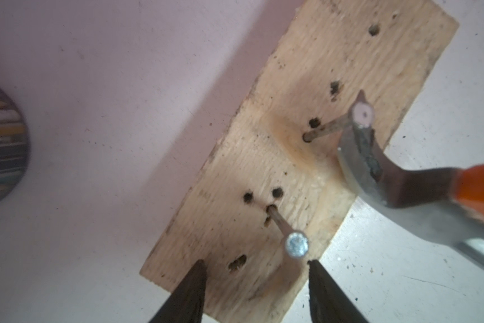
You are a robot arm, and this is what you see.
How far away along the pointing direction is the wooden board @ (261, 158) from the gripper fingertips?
1 inch
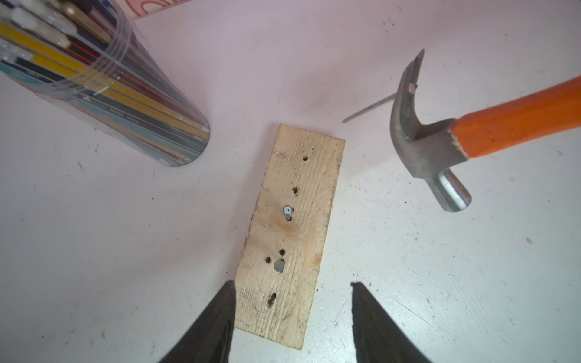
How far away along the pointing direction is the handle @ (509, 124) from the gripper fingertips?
2 inches
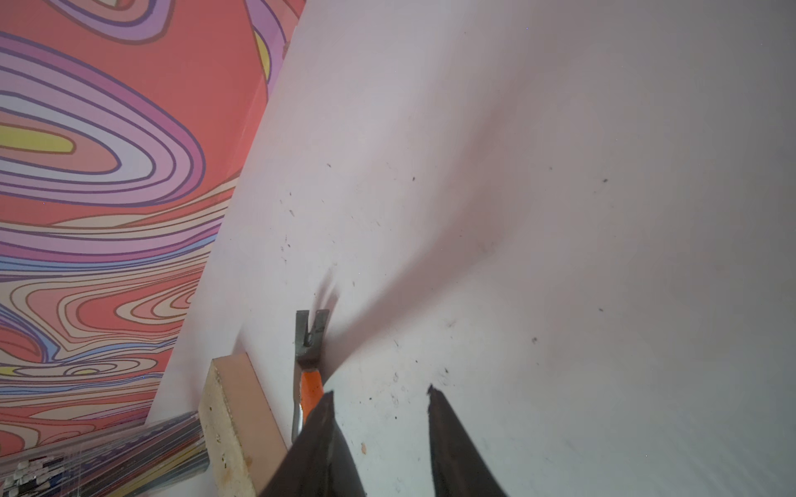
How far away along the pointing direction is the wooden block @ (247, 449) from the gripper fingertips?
4 inches
